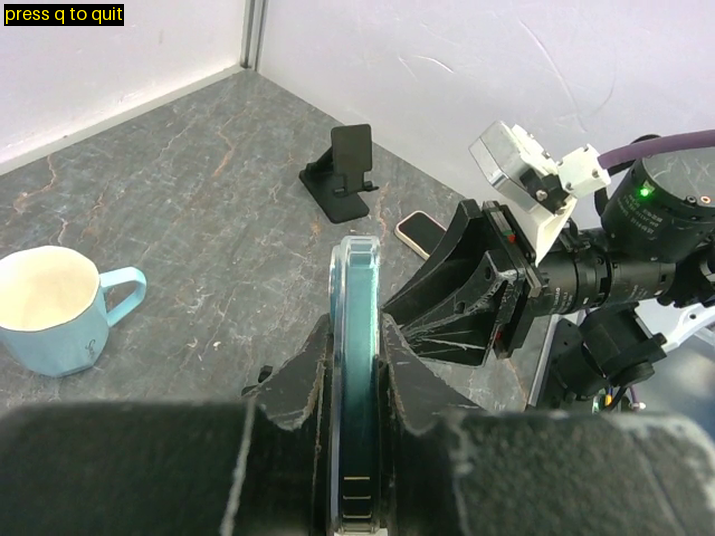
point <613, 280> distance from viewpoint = 28.4 centimeters
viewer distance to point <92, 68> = 60.1 centimeters
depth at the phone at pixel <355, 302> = 10.9 centimeters
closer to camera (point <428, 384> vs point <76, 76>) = point <428, 384>
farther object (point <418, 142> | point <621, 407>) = point <418, 142>
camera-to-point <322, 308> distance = 55.5 centimeters
